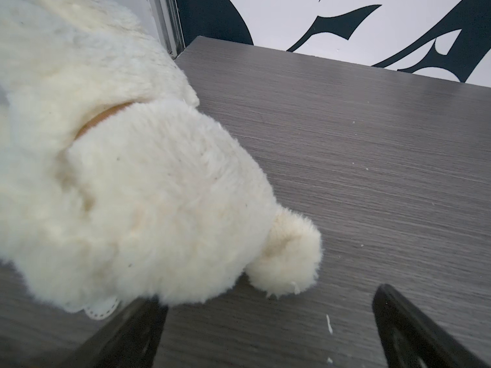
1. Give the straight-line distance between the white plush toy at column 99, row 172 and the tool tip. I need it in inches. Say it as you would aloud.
three inches
